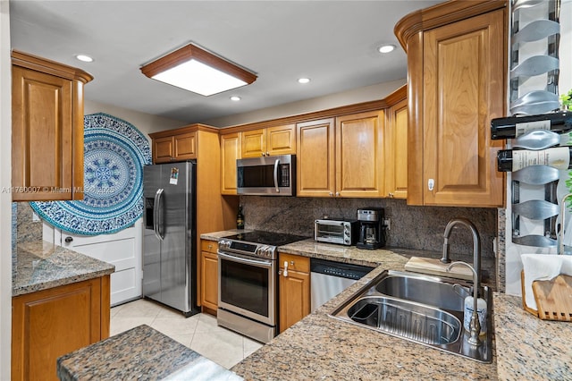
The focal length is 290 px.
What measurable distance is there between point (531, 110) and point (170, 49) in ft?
7.09

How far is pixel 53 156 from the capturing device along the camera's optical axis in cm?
188

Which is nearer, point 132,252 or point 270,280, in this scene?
point 270,280

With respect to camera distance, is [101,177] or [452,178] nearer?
[452,178]

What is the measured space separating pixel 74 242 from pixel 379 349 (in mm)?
3544

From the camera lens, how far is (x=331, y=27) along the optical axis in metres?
1.85

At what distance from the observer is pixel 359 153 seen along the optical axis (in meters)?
2.66

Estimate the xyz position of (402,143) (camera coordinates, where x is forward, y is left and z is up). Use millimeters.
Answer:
(2369, -948, 381)

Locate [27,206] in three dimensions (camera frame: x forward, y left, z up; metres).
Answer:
(2.83, 2.52, -0.15)

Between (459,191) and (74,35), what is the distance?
8.33 ft

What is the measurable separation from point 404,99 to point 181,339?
2965 mm

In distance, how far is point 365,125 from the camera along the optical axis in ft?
8.63

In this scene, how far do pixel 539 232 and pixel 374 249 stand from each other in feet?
4.67

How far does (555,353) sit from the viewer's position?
82 centimetres

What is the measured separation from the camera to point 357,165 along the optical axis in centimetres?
267

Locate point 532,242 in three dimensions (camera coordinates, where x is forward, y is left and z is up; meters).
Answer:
(1.21, -1.02, -0.22)

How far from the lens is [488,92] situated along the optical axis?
4.57ft

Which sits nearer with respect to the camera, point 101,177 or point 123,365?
point 123,365

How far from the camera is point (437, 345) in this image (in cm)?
102

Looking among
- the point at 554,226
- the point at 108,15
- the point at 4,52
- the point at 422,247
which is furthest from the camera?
the point at 422,247

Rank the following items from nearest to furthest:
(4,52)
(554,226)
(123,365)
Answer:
(123,365), (554,226), (4,52)

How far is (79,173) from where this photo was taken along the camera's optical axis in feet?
6.57

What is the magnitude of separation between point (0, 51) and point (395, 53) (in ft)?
7.84
